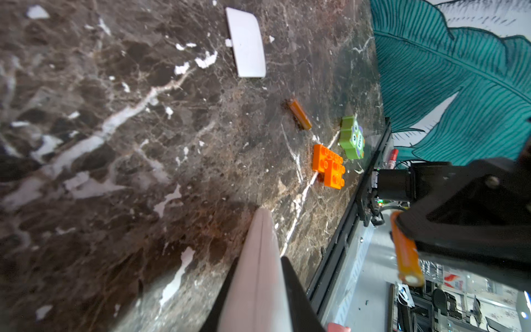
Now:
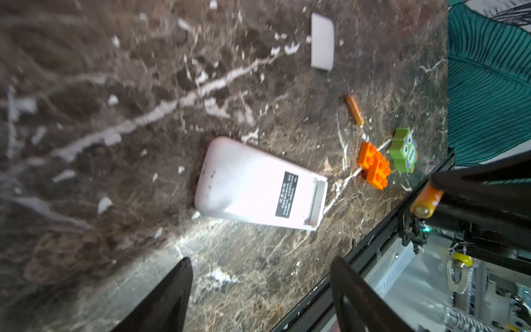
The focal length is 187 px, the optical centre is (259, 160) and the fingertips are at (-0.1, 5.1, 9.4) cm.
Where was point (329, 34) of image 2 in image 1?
[254, 31]
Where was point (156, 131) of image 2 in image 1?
out of view
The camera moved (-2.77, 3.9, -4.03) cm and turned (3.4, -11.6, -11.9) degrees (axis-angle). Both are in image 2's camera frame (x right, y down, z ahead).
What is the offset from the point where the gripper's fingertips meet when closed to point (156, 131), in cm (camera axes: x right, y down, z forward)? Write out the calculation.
Match in image 1: out of view, so can't triangulate
Estimated depth: about 12.1 cm
Right of the camera: about -6.7 cm
Down from the camera: about -1.7 cm
Offset = (right, down, depth) - fingertips = (-6.7, -1.7, 12.1) - (-0.1, 5.1, 9.4) = (-6.6, -6.8, 2.7) cm
Between the fingers? no
